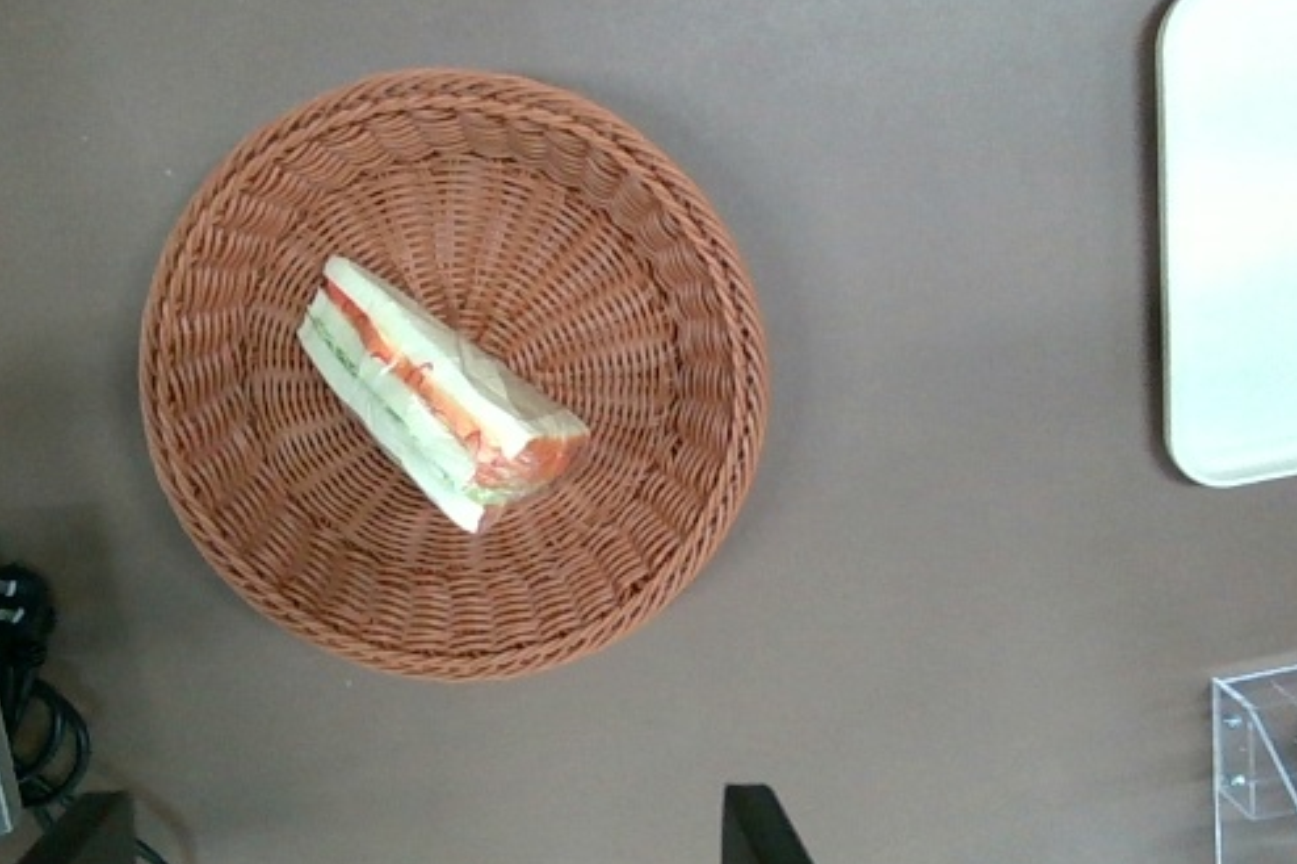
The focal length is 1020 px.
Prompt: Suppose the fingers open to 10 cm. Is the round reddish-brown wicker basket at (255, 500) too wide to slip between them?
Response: Yes

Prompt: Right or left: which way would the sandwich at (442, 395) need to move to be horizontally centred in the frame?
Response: right

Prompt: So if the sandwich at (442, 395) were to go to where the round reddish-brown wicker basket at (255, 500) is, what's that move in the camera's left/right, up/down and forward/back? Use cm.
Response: 10.7 to the left / 5.2 down / 9.1 forward

